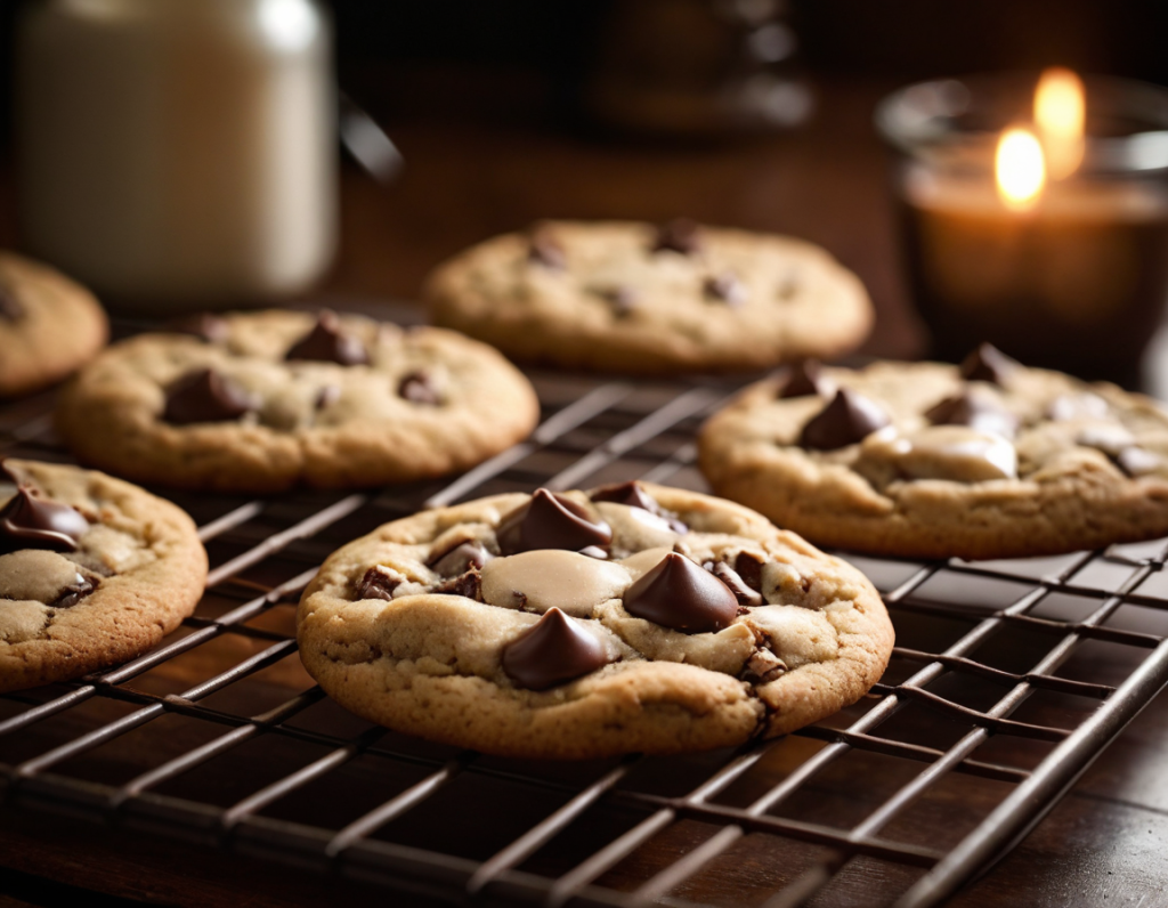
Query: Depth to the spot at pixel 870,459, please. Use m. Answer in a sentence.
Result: The distance between the lens and the spot at pixel 870,459 is 0.360 meters.
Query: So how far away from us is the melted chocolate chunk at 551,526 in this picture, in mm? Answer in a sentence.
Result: The z-distance from the camera to the melted chocolate chunk at 551,526 is 316 millimeters.
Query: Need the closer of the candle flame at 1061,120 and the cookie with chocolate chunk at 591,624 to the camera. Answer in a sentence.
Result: Comparing the candle flame at 1061,120 with the cookie with chocolate chunk at 591,624, the nearer to the camera is the cookie with chocolate chunk.
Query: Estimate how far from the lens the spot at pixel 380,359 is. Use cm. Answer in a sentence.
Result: From the viewpoint of this photo, the spot at pixel 380,359 is 40.6 centimeters away.
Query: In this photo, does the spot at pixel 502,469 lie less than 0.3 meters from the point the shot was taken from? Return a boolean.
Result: False
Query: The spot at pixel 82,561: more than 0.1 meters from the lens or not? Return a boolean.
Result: True
